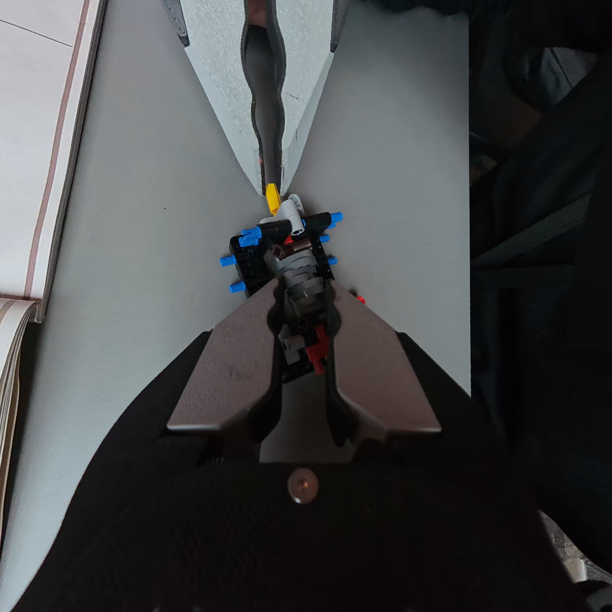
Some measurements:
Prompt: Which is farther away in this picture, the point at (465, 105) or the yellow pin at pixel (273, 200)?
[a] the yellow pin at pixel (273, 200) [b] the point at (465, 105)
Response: b

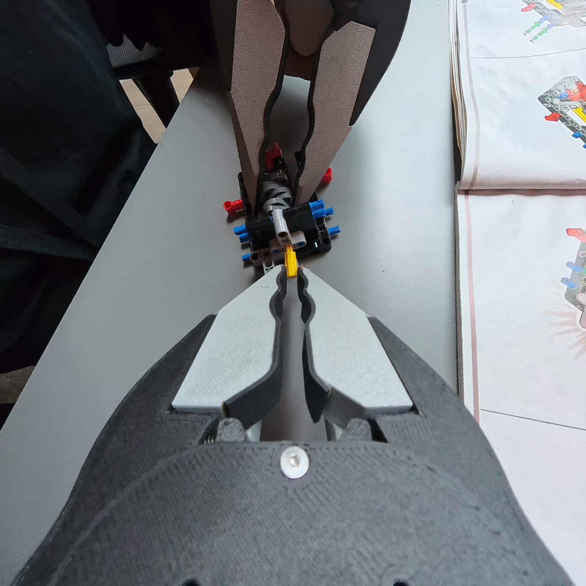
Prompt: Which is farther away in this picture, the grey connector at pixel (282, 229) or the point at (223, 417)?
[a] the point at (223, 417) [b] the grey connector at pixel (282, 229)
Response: b

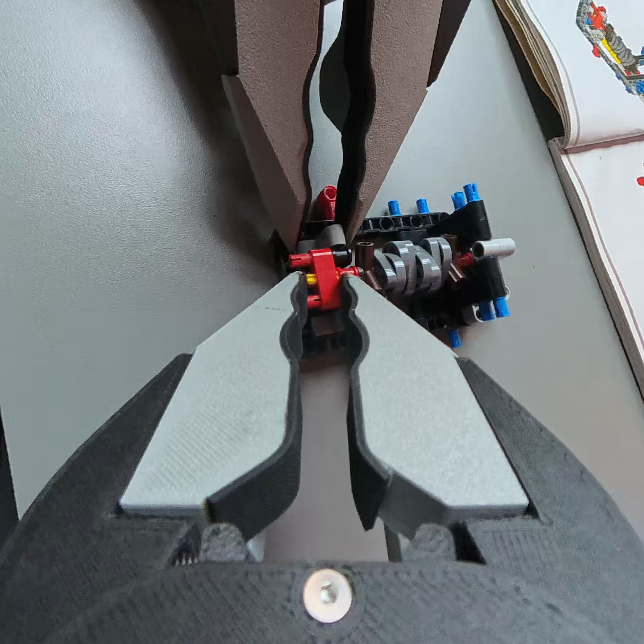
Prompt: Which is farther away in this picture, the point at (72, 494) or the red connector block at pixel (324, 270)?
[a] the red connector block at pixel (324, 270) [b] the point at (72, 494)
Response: a

